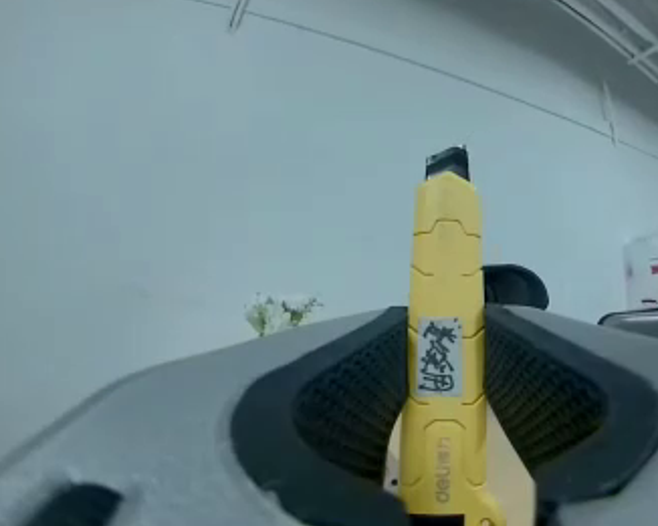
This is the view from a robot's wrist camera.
Which is farther away in this picture, point (447,273) or point (541,202)?
point (541,202)
Where along the depth axis is point (394,69), counting from the camera?
48 in
So how far away from us is point (275,250) in this picture?
45 in
Camera distance of point (376,55)?
47 in
How distant is point (644,39) from point (477,37)?
55 in
distance camera point (477,37)
51 in
what's the real distance point (275,250) to point (447,273)
41 in
